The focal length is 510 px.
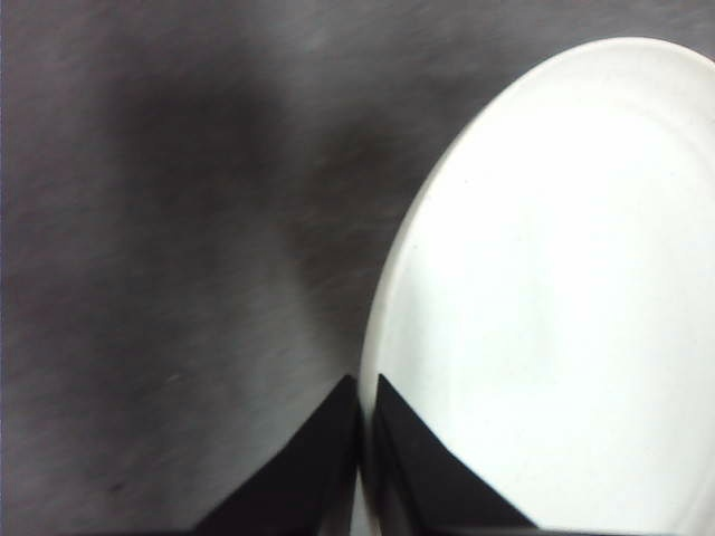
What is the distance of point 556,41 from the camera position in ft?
0.989

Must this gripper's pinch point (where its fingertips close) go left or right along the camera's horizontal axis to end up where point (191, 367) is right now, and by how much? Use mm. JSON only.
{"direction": "left", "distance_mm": 78}

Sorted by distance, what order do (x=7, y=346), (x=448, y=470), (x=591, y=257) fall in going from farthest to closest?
(x=7, y=346) → (x=591, y=257) → (x=448, y=470)

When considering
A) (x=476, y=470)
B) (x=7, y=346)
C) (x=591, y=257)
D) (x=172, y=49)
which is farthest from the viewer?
(x=172, y=49)

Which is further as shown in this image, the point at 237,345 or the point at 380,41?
the point at 380,41

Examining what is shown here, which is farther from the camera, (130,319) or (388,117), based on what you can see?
(388,117)

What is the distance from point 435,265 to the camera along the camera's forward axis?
0.127m

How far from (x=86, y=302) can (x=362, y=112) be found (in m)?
0.159

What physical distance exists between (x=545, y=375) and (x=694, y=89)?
104 millimetres

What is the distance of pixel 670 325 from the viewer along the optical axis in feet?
0.645

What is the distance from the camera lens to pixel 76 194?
0.224 metres

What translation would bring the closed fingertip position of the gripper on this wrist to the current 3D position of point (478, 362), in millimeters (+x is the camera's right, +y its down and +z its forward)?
(30, -3, 18)

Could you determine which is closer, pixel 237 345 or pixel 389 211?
pixel 237 345

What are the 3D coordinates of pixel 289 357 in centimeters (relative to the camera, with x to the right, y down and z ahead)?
(-3.5, 4.2, 23.6)

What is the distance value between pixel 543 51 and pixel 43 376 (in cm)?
30.6

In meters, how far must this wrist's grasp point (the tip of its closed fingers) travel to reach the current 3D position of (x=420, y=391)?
0.014

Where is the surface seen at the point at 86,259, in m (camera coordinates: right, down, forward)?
(-0.121, -0.004, 0.221)

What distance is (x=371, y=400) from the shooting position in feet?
0.351

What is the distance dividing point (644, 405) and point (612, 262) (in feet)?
0.178

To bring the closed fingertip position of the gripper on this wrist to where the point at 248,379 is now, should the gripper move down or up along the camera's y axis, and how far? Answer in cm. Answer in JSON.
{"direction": "down", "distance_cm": 2.1}

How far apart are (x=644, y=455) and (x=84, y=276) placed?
23.3cm

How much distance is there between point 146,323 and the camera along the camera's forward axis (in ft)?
0.733

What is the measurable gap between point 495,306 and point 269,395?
129 mm

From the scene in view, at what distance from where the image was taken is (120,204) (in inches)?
8.97

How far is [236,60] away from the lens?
25.1cm

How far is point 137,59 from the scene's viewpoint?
24.0cm

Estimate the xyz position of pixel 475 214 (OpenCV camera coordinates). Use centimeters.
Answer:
(2.9, -1.4, 13.3)
